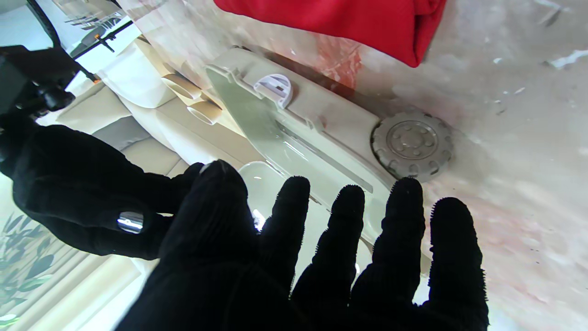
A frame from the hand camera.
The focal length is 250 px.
Q1. Okay, the wheel at x=412, y=144 versus the white latch at x=274, y=88: which one's closer to the camera? Use a full sentence.
A1. In this photo, of the wheel at x=412, y=144 and the white latch at x=274, y=88, the one closer to the camera is the wheel.

Q2. what depth is the surface at x=490, y=176 at
Use a full sentence.
A2. The camera is separated from the surface at x=490, y=176 by 189 mm.

Q3. Camera-to-surface at x=230, y=185 range? Answer in a sentence.
A3. The distance from the camera to the surface at x=230, y=185 comes out to 74 mm.

Q4. closest to cam between the surface at x=136, y=145 and the surface at x=202, y=188? Use a full sentence.
A4. Of the surface at x=136, y=145 and the surface at x=202, y=188, the camera is closer to the surface at x=202, y=188.

Q5. Which one is more in the foreground, the surface at x=414, y=84 or the surface at x=546, y=58? Use a full sentence.
A5. In this photo, of the surface at x=414, y=84 and the surface at x=546, y=58, the one closer to the camera is the surface at x=546, y=58.

Q6. If you measured straight from the white latch at x=274, y=88 to the surface at x=414, y=84 with a ruler, what would you get? Use a full sentence.
A6. The Euclidean distance from the white latch at x=274, y=88 to the surface at x=414, y=84 measures 110 mm.

Q7. Can you measure the surface at x=546, y=58 to the wheel at x=412, y=144? Use a full sentence.
A7. The distance separating the surface at x=546, y=58 and the wheel at x=412, y=144 is roughly 81 mm.

Q8. Camera distance of the surface at x=230, y=41? Use a full sentence.
A8. The distance between the lens and the surface at x=230, y=41 is 336 mm.

